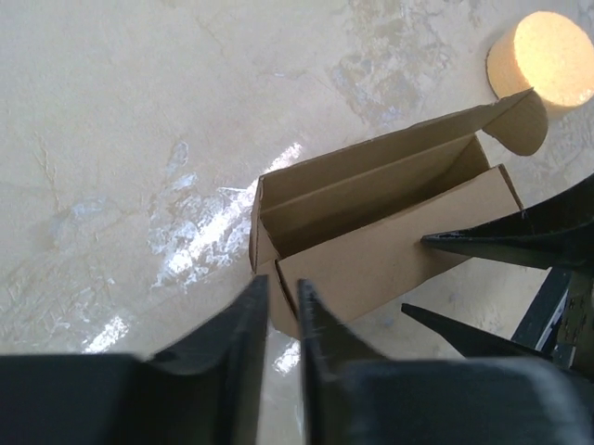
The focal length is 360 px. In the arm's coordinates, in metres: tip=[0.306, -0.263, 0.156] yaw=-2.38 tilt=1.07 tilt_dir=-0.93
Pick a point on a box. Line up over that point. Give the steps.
Box: pixel (341, 218)
Where the gripper would land: (250, 294)
Gap right in the image: about 0.064 m
Gap up in the image: about 0.057 m
Image right, in the arm's axes = (cos(yaw), sin(yaw)) = (cos(-2.38), sin(-2.38)) = (-0.724, -0.690)
Image up, in the arm's axes = (-sin(yaw), cos(yaw)) = (0.690, -0.724)
Move = gap right * image right + gap up * image up = 0.064 * (-0.724, -0.690) + 0.057 * (0.690, -0.724) = (-0.007, -0.085) m
New position = tip + move = (0.306, -0.263) + (-0.007, -0.085) = (0.299, -0.348) m
Length of the move = sqrt((-0.007)^2 + (-0.085)^2) = 0.085 m
Already lined up (within 0.02 m)? 0.085 >= 0.02, so no
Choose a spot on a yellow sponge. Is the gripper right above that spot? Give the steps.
Yellow sponge: pixel (545, 55)
Where the gripper would land: (250, 294)
Gap right in the image: about 0.280 m
Gap up in the image: about 0.234 m
Image right, in the arm's axes = (cos(yaw), sin(yaw)) = (cos(-2.38), sin(-2.38)) = (-0.724, -0.690)
Image up, in the arm's axes = (-sin(yaw), cos(yaw)) = (0.690, -0.724)
Move = gap right * image right + gap up * image up = 0.280 * (-0.724, -0.690) + 0.234 * (0.690, -0.724) = (-0.041, -0.363) m
New position = tip + move = (0.306, -0.263) + (-0.041, -0.363) = (0.265, -0.626) m
Length of the move = sqrt((-0.041)^2 + (-0.363)^2) = 0.365 m
Lined up (within 0.02 m)? 0.365 >= 0.02, so no
